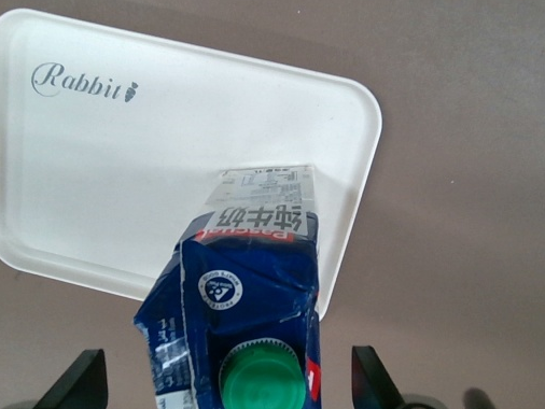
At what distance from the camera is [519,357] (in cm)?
37.2

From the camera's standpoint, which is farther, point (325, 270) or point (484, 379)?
point (484, 379)

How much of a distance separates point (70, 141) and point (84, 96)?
39 mm

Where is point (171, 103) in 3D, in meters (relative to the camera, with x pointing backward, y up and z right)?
(-0.317, 0.077, -0.078)

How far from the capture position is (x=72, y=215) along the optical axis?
0.352 meters

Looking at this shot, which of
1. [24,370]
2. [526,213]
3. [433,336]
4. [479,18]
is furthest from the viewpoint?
[24,370]

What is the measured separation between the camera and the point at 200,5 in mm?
302

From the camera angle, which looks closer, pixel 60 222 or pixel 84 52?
pixel 84 52

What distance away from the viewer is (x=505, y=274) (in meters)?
0.350

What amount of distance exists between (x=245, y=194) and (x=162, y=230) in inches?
4.91

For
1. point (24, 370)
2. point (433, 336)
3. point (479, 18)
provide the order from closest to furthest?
point (479, 18) → point (433, 336) → point (24, 370)

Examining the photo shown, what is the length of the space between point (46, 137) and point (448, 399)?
42.4cm

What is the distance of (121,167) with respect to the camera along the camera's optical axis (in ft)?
1.099

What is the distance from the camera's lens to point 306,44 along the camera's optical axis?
30.6 cm

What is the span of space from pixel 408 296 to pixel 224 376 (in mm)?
253

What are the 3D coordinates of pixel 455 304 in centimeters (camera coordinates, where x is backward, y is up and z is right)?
(-36.1, -8.5, 15.6)

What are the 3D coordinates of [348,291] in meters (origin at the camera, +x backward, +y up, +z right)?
(-0.363, -0.075, 0.065)

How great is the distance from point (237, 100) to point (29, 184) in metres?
0.193

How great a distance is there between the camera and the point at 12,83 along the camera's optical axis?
0.320 metres

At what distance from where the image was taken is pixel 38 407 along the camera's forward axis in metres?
0.112

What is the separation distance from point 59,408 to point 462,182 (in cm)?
30.9

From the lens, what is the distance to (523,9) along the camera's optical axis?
29.1cm

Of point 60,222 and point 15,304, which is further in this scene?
point 15,304
